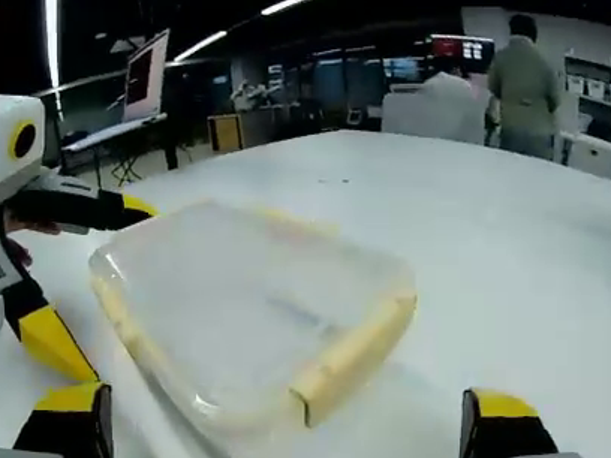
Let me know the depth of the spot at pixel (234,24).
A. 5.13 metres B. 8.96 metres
A
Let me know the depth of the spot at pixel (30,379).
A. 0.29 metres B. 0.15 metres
B
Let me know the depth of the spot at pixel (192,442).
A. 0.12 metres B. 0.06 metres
A
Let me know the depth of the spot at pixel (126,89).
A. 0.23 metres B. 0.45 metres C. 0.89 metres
C
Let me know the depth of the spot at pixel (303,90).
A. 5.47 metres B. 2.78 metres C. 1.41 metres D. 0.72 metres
A
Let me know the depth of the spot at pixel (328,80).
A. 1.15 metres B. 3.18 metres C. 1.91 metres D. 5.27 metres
D
